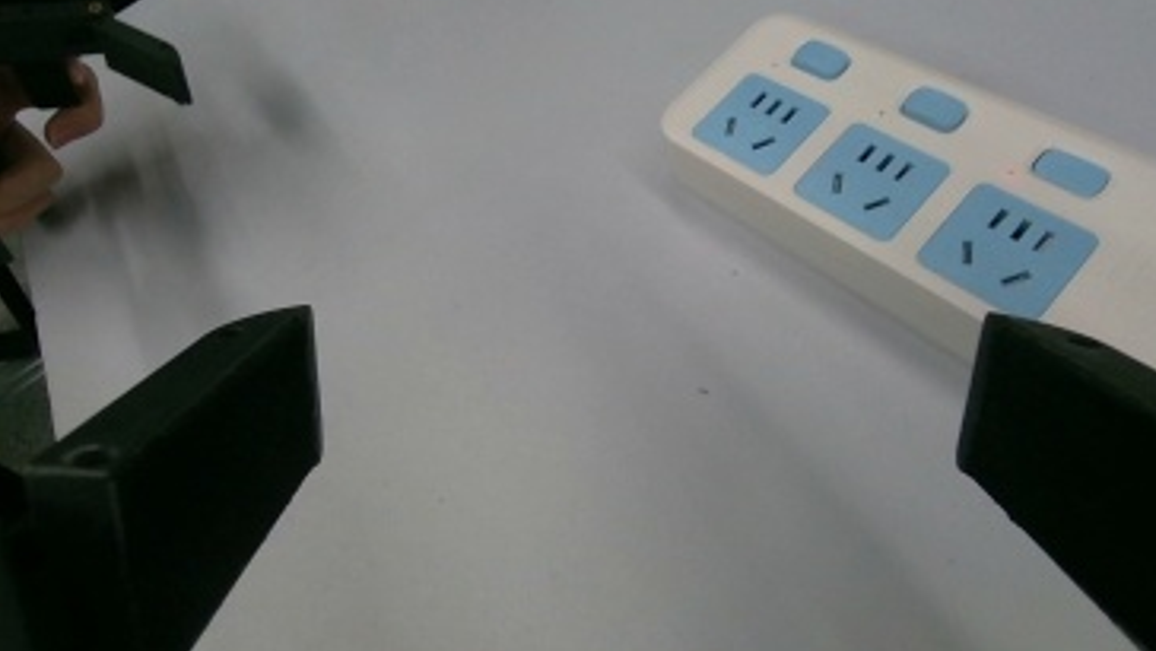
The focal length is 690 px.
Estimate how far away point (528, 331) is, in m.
0.252
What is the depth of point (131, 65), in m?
0.287
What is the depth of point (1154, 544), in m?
0.068
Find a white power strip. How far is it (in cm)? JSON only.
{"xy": [963, 208], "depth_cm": 19.8}
